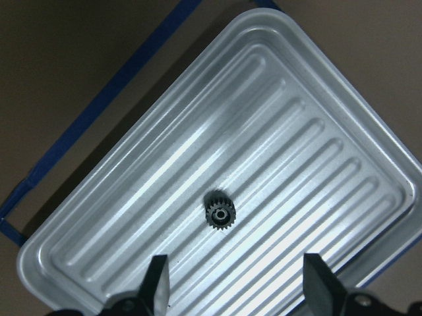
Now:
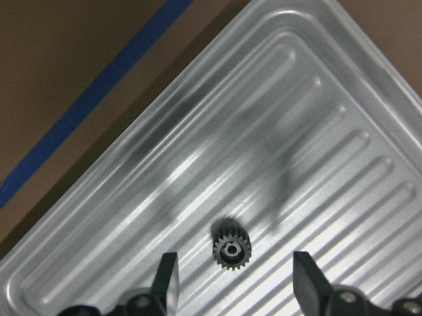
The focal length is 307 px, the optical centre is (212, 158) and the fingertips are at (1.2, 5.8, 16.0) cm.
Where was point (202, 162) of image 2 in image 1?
[195, 147]
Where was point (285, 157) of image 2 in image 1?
[260, 141]
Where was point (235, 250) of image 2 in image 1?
[223, 214]
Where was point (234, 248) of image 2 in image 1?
[222, 213]
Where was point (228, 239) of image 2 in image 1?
[217, 206]
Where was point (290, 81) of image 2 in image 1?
[262, 82]
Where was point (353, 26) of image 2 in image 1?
[308, 40]
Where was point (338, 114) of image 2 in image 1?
[300, 107]
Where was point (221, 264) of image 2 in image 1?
[212, 225]
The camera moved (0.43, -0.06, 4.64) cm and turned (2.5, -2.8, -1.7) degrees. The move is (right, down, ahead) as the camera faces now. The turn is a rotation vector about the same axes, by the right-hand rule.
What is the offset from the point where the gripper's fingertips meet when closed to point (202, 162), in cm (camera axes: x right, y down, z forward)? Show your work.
Match in image 1: (195, 147)
Lens distortion: small
With the camera's turn undone = (195, 147) rotated by (-2.5, 2.8, 1.7) degrees = (210, 160)
Parallax in x = 210 - 202 = 8 px, too small to triangulate
Estimated depth ~ 17.2 cm
Right of the camera = (x - centre x) * depth / focal length = (202 - 212) * 17.2 / 307 = -0.6 cm
Down from the camera = (y - centre y) * depth / focal length = (162 - 158) * 17.2 / 307 = 0.2 cm
From the fingertips = (right, down, depth) - fingertips = (-0.6, 0.2, 17.2) - (1.2, 5.8, 16.0) = (-1.8, -5.6, 1.2) cm
If I closed now, would that point be between the fingertips? no
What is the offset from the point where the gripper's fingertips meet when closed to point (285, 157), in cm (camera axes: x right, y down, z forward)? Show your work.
Match in image 1: (260, 141)
Lens distortion: small
With the camera's turn undone = (260, 141) rotated by (-2.5, 2.8, 1.7) degrees = (276, 156)
Parallax in x = 276 - 285 = -9 px, too small to triangulate
Estimated depth ~ 17.0 cm
Right of the camera = (x - centre x) * depth / focal length = (285 - 212) * 17.0 / 307 = 4.0 cm
Down from the camera = (y - centre y) * depth / focal length = (157 - 158) * 17.0 / 307 = -0.1 cm
From the fingertips = (right, down, depth) - fingertips = (4.0, -0.1, 17.0) - (1.2, 5.8, 16.0) = (2.8, -5.9, 1.0) cm
If I closed now, would that point be between the fingertips? no
